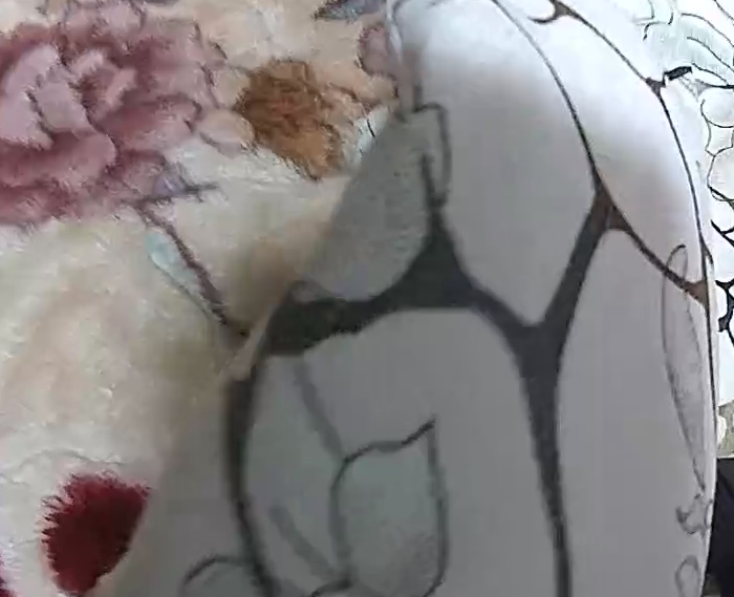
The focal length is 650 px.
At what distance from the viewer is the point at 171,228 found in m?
0.182

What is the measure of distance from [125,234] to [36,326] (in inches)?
1.50

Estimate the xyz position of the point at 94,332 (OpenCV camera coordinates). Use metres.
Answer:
(-0.074, 0.009, 0.163)

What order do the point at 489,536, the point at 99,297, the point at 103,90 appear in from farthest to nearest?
the point at 103,90
the point at 99,297
the point at 489,536

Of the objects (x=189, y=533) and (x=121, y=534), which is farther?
(x=121, y=534)

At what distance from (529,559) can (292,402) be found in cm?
3.0

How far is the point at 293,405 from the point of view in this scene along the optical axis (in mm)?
67

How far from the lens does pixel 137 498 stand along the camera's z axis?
0.141 m

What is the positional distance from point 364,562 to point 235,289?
0.390ft

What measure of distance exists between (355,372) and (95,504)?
10.6cm

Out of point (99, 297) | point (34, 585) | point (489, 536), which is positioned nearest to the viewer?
point (489, 536)

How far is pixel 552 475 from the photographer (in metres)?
0.066

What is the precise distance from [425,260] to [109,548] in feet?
0.370

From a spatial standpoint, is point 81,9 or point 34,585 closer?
point 34,585

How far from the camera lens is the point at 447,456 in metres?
0.065

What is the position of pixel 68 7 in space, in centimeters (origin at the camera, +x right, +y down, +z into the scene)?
(-14.3, -13.1, 25.3)

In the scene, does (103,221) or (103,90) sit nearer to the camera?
(103,221)

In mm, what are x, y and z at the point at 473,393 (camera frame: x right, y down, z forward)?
(11, 10, 66)

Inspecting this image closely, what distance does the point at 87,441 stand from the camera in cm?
14.8

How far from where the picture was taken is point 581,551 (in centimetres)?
6.5

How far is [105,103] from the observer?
215mm

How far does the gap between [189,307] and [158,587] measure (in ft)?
0.357

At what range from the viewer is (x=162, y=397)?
0.154 metres
